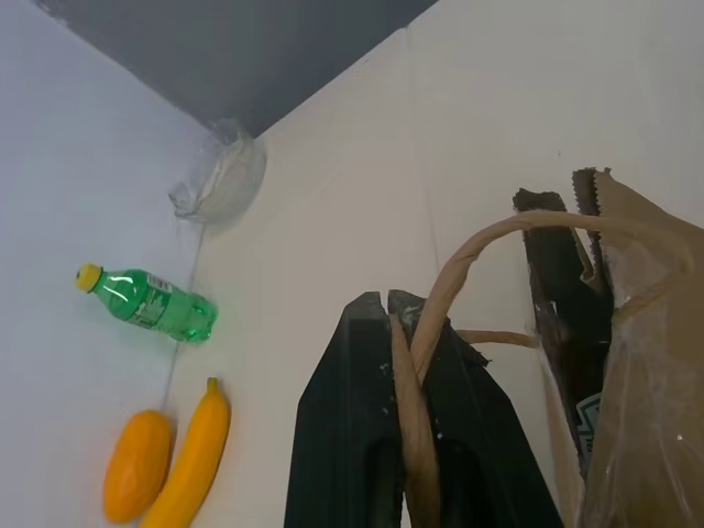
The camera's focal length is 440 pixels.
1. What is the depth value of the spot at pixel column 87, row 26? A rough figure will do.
Its depth is about 61 cm.
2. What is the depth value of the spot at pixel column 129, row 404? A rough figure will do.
Its depth is about 51 cm.
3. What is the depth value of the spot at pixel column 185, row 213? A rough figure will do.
Its depth is about 62 cm.
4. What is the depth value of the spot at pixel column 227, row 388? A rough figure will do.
Its depth is about 47 cm.
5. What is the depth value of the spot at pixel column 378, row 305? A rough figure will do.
Its depth is about 8 cm.
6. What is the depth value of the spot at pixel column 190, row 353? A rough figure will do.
Its depth is about 55 cm.
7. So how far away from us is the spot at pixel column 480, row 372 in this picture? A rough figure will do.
It's 7 cm away.
